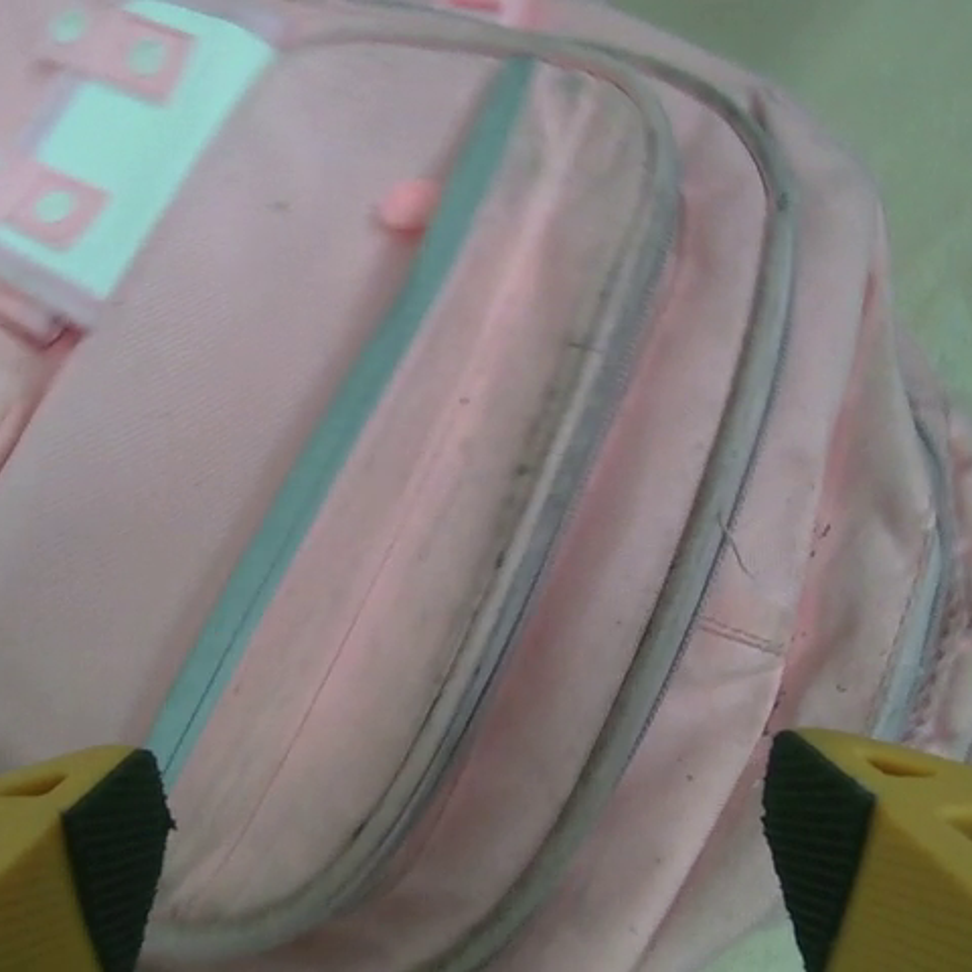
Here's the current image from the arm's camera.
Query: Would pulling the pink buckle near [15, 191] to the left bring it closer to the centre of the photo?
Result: No.
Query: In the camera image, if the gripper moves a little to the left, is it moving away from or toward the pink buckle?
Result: Toward.
